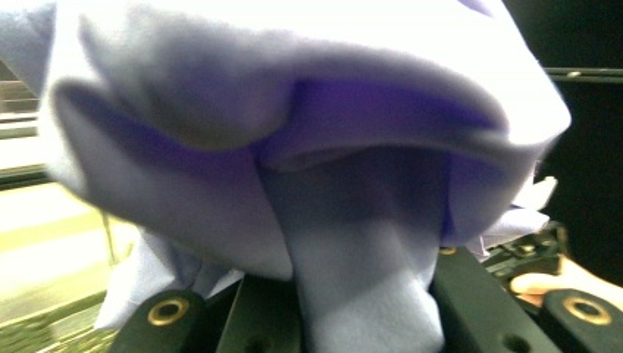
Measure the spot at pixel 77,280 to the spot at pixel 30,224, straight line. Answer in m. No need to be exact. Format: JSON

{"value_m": 0.3}

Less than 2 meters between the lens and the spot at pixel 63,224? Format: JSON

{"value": true}

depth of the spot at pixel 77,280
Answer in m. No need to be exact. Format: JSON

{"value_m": 1.3}

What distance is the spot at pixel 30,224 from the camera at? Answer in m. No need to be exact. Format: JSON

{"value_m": 1.1}

